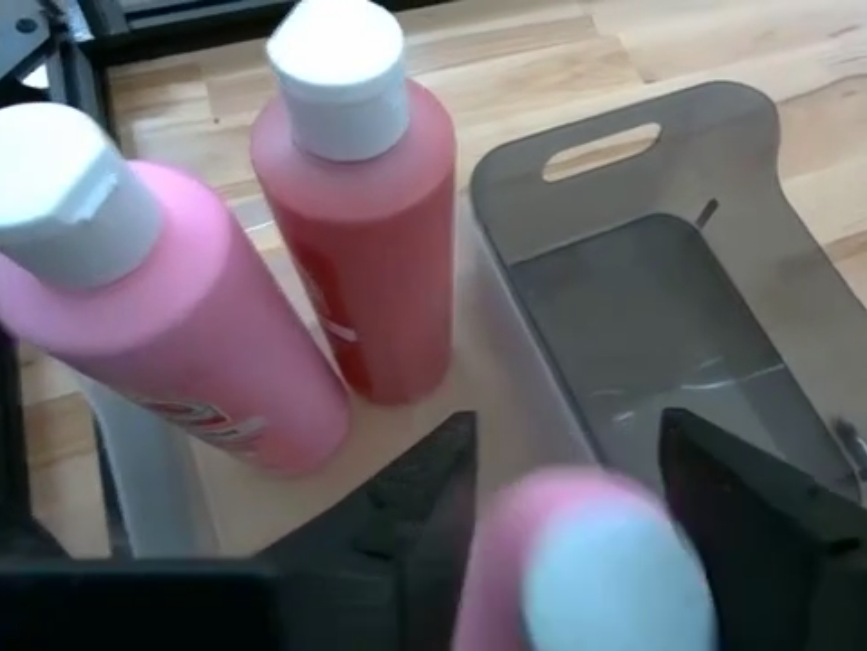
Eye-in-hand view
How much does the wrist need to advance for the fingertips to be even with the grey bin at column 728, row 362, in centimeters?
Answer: 16.5 centimeters from the fingertips.
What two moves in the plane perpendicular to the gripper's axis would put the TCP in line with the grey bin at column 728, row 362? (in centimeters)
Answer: Shift 9.2 centimeters to the right and 5.6 centimeters down.
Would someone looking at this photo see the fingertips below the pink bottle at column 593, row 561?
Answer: No.
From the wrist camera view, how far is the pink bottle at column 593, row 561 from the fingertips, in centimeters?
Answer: Roughly 2.8 centimeters.
